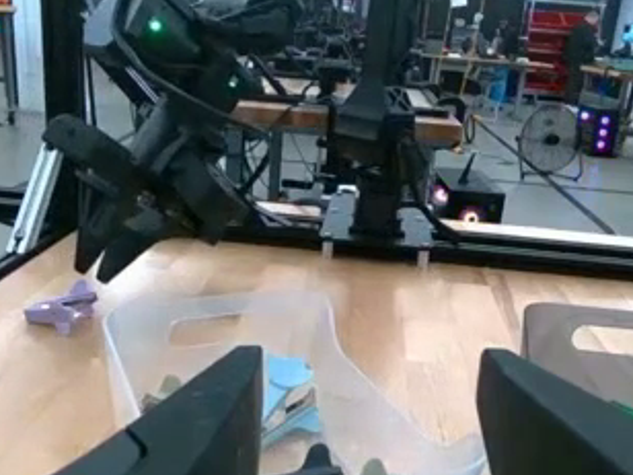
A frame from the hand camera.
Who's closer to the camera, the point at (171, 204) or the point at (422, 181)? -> For the point at (171, 204) versus the point at (422, 181), closer to the camera is the point at (171, 204).
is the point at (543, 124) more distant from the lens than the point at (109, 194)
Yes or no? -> yes
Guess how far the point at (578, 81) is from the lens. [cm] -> The range from the camera to the point at (578, 81) is 469.2 centimeters.
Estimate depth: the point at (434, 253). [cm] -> The point at (434, 253) has a depth from the camera of 75.7 centimeters.
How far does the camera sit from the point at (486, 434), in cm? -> The point at (486, 434) has a depth from the camera of 10.0 centimeters.
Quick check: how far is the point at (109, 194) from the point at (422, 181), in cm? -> From the point at (109, 194) to the point at (422, 181) it is 38.2 centimeters.
